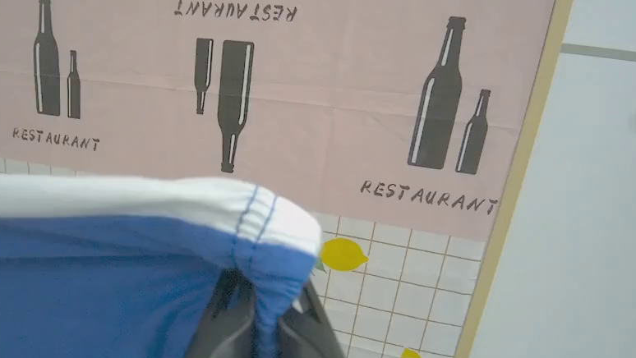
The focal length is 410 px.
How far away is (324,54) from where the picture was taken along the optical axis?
563 millimetres

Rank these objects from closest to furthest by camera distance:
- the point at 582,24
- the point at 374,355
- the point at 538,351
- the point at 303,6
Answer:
the point at 303,6, the point at 374,355, the point at 582,24, the point at 538,351

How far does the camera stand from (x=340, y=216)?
587mm

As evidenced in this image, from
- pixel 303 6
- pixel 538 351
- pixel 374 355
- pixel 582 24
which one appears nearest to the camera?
pixel 303 6

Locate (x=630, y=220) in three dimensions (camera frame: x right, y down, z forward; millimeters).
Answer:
(497, 69, 723)

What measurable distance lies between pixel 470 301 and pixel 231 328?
56.9cm

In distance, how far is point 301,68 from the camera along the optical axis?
56.8 centimetres

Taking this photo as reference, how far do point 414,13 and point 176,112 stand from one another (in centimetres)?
34.4

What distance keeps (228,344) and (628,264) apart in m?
0.851

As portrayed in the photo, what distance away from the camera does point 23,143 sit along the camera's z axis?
2.078ft

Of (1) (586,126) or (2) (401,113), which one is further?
(1) (586,126)

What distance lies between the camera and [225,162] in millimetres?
598

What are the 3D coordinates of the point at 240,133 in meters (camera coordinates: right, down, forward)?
(-0.112, -0.066, 0.590)

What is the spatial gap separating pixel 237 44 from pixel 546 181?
1.767 feet

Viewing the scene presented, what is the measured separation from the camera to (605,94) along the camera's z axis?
70.2 cm

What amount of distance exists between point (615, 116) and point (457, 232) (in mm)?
345

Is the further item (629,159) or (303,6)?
(629,159)

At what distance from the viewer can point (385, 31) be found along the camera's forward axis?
55.1cm

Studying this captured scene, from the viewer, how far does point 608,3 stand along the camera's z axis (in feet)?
2.243

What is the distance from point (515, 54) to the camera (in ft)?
1.762

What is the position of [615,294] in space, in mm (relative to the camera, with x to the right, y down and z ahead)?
(495, 195, 740)

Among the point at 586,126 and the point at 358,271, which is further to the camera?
the point at 586,126

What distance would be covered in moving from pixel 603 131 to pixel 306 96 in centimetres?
47.7
